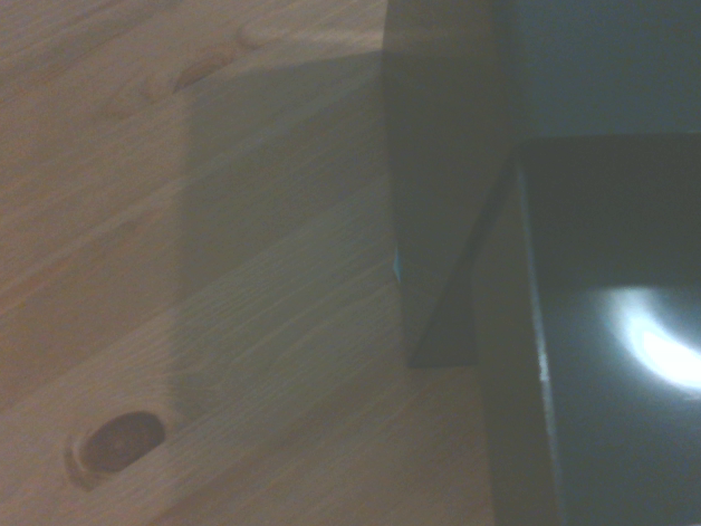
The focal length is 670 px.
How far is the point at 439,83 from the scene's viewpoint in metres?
0.193

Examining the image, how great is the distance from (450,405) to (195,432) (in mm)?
101

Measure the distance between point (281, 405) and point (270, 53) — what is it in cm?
17.5

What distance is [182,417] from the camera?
267 millimetres

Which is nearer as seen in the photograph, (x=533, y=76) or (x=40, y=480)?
(x=533, y=76)

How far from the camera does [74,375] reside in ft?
0.892

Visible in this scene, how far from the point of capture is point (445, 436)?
0.878 ft

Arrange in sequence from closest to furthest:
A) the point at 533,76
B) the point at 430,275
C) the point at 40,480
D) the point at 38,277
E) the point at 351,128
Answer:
1. the point at 533,76
2. the point at 430,275
3. the point at 40,480
4. the point at 38,277
5. the point at 351,128

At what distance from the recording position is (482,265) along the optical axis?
16.6 cm

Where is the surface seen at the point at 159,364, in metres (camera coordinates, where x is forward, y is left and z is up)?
(0.275, 0.078, -0.041)

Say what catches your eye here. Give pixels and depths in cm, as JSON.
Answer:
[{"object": "knot", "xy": [118, 437], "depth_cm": 26.3}]

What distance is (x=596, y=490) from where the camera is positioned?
25.8cm

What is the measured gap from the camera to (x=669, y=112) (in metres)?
0.129

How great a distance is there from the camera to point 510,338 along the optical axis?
146mm

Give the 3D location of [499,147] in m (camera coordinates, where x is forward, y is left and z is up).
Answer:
(0.137, -0.030, 0.023)

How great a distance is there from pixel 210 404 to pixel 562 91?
19.1cm

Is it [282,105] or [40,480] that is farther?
[282,105]

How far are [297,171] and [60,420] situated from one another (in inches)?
5.68
